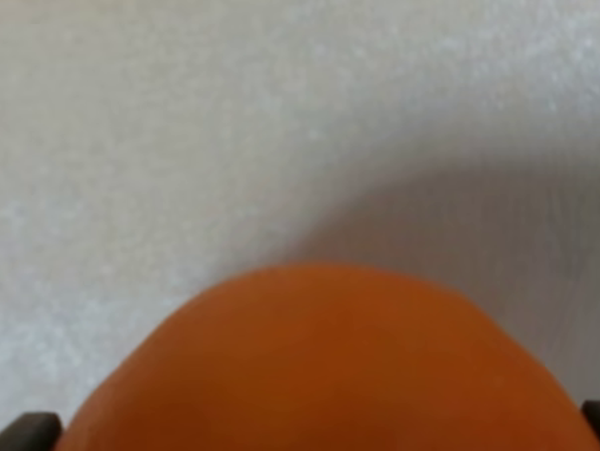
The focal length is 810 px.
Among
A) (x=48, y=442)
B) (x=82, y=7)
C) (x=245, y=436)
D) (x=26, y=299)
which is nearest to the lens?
(x=245, y=436)

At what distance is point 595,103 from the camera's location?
12.8 centimetres

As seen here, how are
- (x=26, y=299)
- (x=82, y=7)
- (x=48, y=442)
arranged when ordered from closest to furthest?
(x=48, y=442) < (x=82, y=7) < (x=26, y=299)

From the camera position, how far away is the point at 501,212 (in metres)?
0.137

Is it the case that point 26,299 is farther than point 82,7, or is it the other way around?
point 26,299

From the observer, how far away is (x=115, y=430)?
0.275ft

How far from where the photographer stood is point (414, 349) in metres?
0.087

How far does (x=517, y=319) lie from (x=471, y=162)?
0.031 meters

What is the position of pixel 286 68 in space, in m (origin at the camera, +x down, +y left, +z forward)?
(-0.024, 0.002, 0.128)

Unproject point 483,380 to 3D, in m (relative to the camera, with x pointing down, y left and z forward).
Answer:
(0.016, -0.019, 0.086)

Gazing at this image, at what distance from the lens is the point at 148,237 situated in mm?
142

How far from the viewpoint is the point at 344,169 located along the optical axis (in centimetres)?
13.4

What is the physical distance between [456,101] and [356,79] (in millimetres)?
16

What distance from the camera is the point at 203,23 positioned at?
0.125m

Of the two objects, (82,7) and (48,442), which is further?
(82,7)

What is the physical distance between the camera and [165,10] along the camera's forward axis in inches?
4.91

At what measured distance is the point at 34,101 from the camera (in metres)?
0.132

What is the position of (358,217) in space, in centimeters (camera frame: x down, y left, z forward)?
(-0.1, -1.0, 13.8)

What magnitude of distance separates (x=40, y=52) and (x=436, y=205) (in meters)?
0.068

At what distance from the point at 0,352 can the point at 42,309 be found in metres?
0.014

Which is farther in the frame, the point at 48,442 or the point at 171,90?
the point at 171,90
